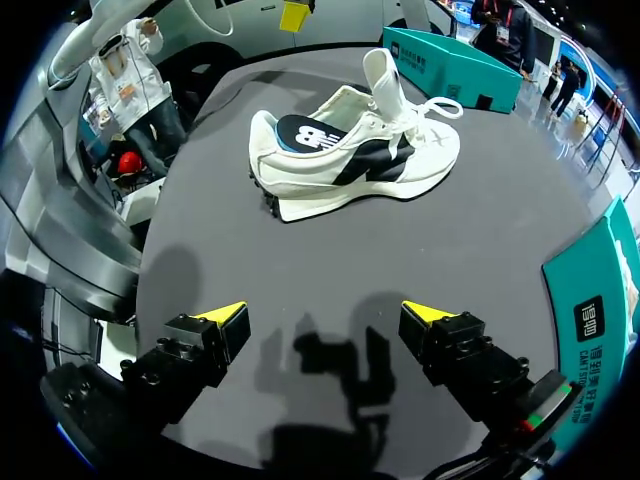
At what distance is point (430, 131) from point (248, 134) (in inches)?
12.91

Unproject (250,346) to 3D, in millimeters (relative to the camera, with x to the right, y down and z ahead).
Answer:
(-76, 122, 192)

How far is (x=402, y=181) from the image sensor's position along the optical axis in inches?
9.41

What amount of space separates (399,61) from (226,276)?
0.690 m

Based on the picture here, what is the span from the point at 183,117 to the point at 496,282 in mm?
2325

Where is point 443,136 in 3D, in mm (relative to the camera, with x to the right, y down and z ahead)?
(162, -126, 228)

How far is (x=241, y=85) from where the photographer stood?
543 millimetres

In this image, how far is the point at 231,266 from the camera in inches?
9.47

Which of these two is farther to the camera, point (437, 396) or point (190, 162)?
point (190, 162)

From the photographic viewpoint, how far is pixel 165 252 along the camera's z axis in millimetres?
262

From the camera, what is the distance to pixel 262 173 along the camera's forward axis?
0.206 m

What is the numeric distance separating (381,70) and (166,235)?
374 mm

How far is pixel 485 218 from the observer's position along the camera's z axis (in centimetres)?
23.1

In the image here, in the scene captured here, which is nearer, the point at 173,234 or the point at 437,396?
the point at 437,396

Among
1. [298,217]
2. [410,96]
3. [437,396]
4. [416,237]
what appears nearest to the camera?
[437,396]

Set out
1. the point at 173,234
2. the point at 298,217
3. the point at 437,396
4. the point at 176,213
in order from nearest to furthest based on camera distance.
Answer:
the point at 437,396 → the point at 298,217 → the point at 173,234 → the point at 176,213

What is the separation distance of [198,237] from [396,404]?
321 millimetres

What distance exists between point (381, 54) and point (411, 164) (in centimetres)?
13.2

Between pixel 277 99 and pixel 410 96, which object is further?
pixel 277 99

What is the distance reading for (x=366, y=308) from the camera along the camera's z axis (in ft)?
0.661

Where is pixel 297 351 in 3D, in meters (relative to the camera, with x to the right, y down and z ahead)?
(-0.024, 0.120, 0.187)

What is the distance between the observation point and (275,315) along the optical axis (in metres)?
0.208

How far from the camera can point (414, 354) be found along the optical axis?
0.281 feet
